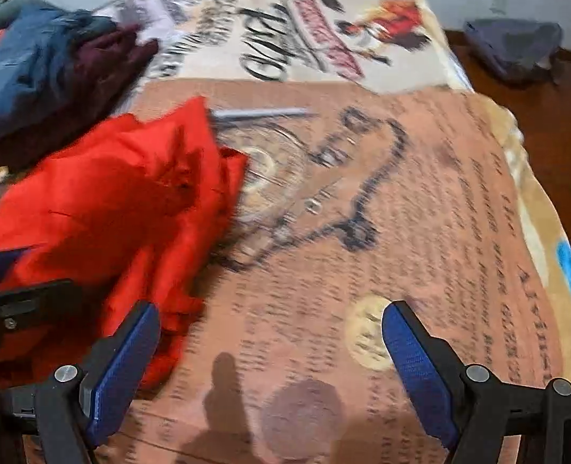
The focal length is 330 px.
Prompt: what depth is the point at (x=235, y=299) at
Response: The depth is 18.4 cm.

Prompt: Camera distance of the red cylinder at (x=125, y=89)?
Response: I can't answer that: there isn't a red cylinder in the photo.

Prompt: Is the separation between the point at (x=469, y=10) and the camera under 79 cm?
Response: no

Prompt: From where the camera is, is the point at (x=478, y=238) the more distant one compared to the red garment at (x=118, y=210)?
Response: yes

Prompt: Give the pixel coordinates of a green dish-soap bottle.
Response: This photo doesn't show any green dish-soap bottle.

